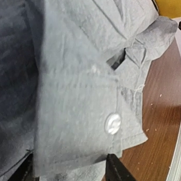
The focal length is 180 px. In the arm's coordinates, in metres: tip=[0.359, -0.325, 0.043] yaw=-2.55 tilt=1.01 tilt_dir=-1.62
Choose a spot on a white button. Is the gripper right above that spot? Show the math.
White button: pixel (112, 123)
Going straight down, the gripper lands at: (72, 162)
Offset right in the image ≈ 0.024 m
Offset up in the image ≈ 0.023 m
Image right, in the arm's axes = (cos(yaw), sin(yaw)) = (cos(-2.55), sin(-2.55)) = (-0.830, -0.558)
Image up, in the arm's axes = (-sin(yaw), cos(yaw)) = (0.558, -0.830)
Move = offset right × image right + offset up × image up = 0.024 × (-0.830, -0.558) + 0.023 × (0.558, -0.830) = (-0.007, -0.032) m
Target = tip + move = (0.359, -0.325) + (-0.007, -0.032) = (0.352, -0.357) m
Length of the move = √((-0.007)² + (-0.032)²) = 0.033 m
Lined up (within 0.02 m)? 0.033 ≥ 0.02, so no
